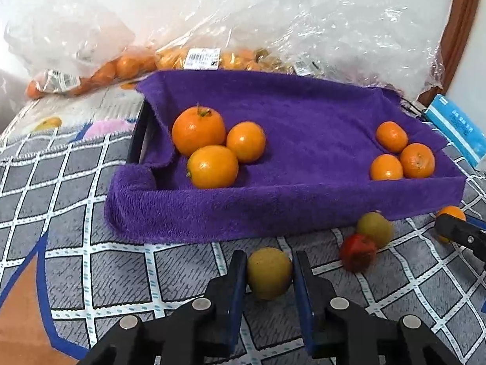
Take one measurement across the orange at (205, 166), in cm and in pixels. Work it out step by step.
Physical size ≈ 3.4 cm
Edges: (187, 168), (237, 164)
Size in the image = √((237 − 187)² + (168 − 164)²) = 50 px
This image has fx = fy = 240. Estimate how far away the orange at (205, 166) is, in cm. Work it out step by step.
Distance from the camera = focal length × physical size ÷ size in the image = 240 × 3.4 ÷ 50 = 16.3 cm
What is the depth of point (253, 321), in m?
0.11
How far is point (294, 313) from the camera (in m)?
0.12
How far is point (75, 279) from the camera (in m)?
0.10
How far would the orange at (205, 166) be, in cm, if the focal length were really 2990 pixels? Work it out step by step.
Distance from the camera = focal length × physical size ÷ size in the image = 2990 × 3.4 ÷ 50 = 203.3 cm
